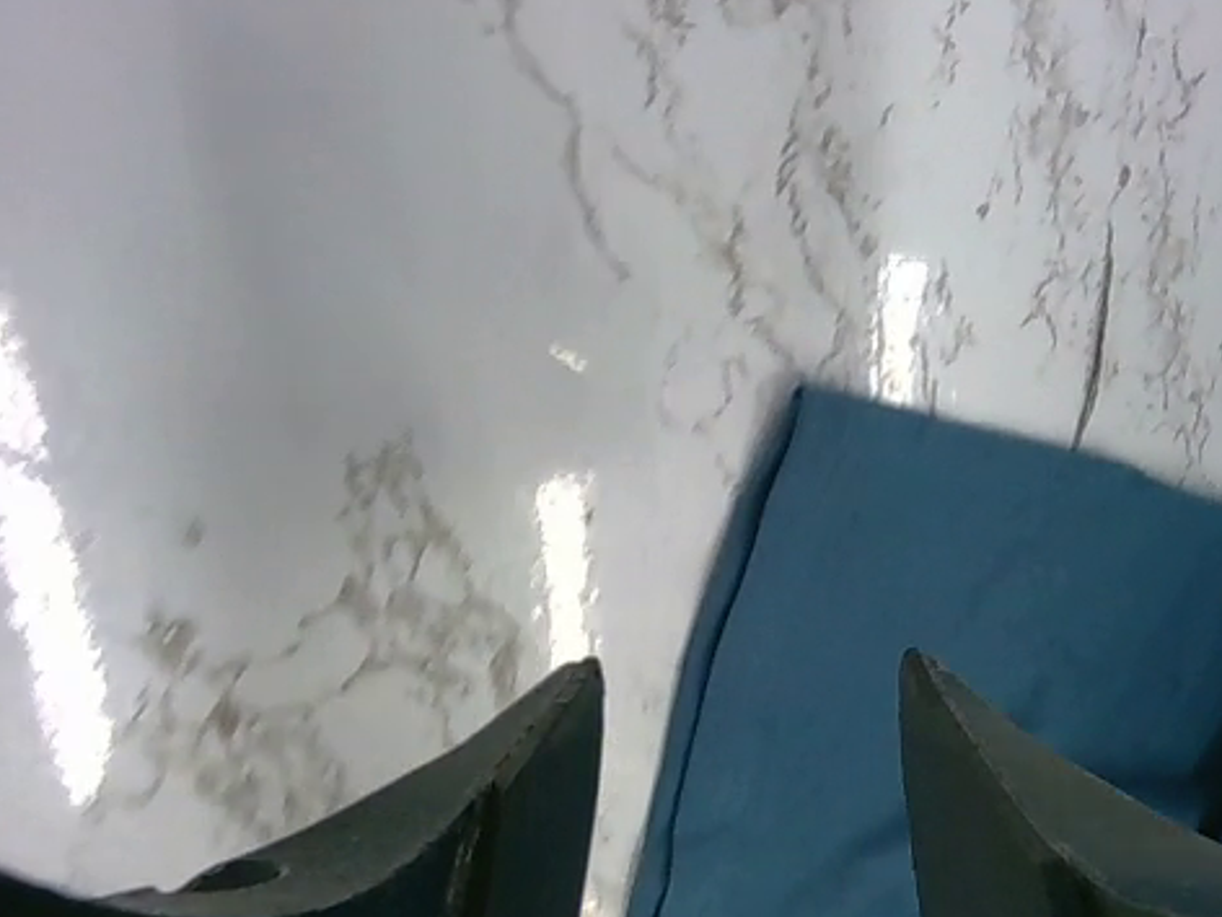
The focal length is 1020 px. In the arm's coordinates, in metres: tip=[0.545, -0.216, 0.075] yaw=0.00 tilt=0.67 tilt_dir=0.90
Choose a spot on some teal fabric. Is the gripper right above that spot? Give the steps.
Teal fabric: at (1171, 635)
Going straight down, the gripper lands at: (622, 552)
Gap right in the picture ~ 0.156 m
Gap up in the picture ~ -0.053 m
Picture right, in the arm's axes = (cos(yaw), sin(yaw)) = (cos(0.00), sin(0.00)) = (1.000, 0.000)
Picture up, in the arm's axes = (-sin(yaw), cos(yaw)) = (0.000, 1.000)
Move = gap right * picture right + gap up * picture up = 0.156 * (1.000, 0.000) + (-0.053) * (0.000, 1.000) = (0.156, -0.053) m
Target = tip + move = (0.545, -0.216) + (0.156, -0.053) = (0.701, -0.269) m
Length of the move = sqrt(0.156**2 + (-0.053)**2) = 0.165 m
Lined up (within 0.02 m)? 0.165 >= 0.02, so no
